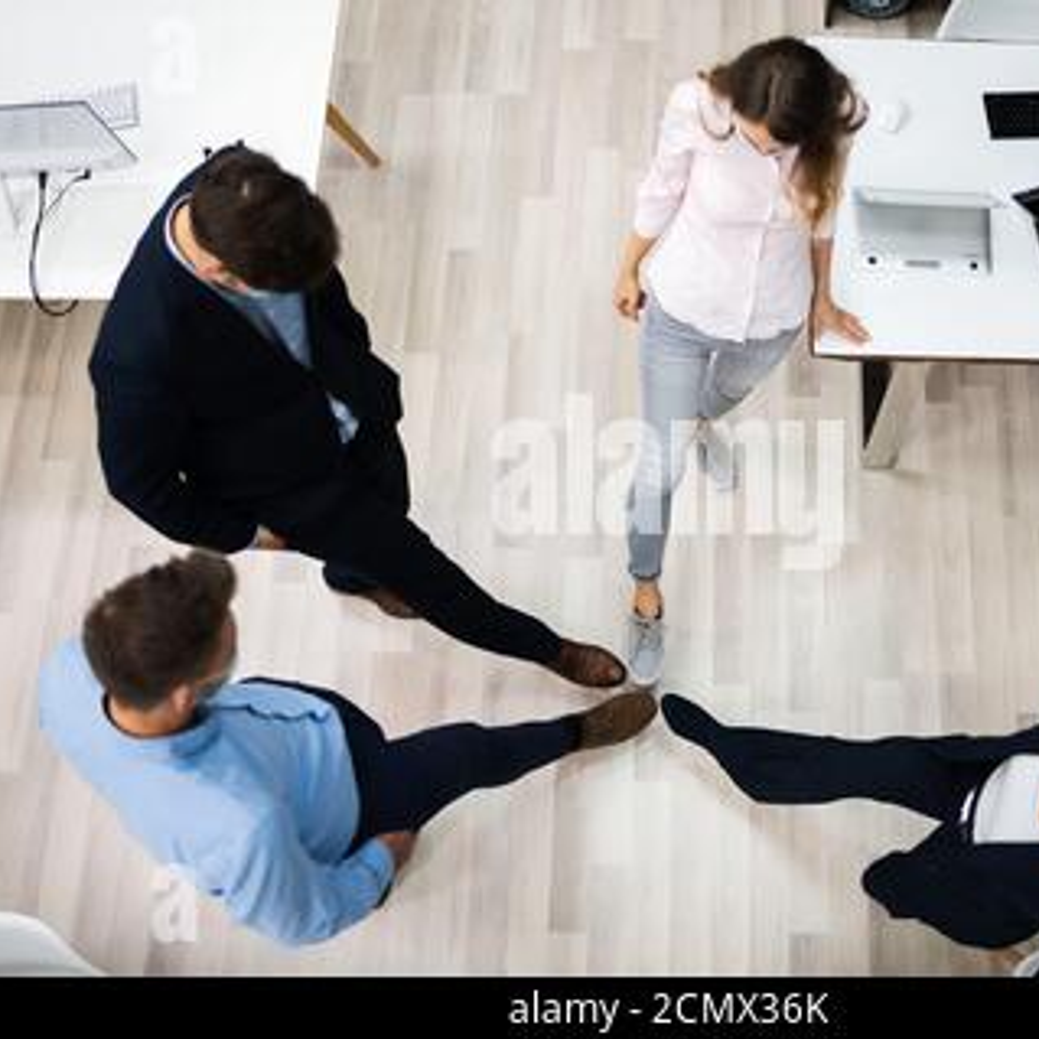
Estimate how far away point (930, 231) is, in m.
2.492
